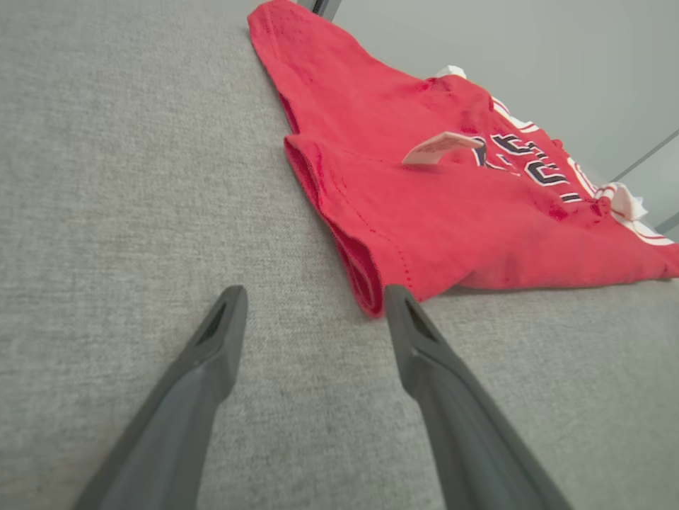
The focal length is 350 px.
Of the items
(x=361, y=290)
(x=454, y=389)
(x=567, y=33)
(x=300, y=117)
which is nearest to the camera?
(x=454, y=389)

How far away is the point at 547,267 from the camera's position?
0.647 feet

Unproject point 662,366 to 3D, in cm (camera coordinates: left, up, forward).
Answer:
(-22.6, -7.8, 23.9)

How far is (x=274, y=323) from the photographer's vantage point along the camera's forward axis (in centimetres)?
10.8

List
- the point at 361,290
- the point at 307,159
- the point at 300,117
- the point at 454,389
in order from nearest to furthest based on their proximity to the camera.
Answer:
the point at 454,389 < the point at 361,290 < the point at 307,159 < the point at 300,117

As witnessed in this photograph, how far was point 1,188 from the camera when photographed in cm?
9.0

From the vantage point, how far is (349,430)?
3.96 inches

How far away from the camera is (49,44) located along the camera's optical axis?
0.441 ft

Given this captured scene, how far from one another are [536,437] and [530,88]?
83.2 centimetres

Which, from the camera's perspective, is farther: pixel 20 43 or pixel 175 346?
pixel 20 43

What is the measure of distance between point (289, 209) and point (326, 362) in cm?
6.4

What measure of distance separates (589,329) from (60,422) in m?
0.257

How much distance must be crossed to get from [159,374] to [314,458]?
47mm

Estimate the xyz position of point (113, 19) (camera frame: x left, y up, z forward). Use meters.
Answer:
(0.115, 0.120, 0.170)

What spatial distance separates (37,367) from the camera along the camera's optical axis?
0.234ft

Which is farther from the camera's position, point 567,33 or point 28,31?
point 567,33

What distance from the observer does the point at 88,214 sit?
9.8 centimetres

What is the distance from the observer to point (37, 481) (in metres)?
0.061

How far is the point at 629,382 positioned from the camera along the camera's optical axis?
0.203 metres

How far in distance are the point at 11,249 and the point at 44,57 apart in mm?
95

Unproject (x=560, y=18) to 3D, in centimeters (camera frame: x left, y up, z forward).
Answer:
(-41.2, 44.1, 65.8)

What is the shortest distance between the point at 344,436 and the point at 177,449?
51mm

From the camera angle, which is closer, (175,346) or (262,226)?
(175,346)
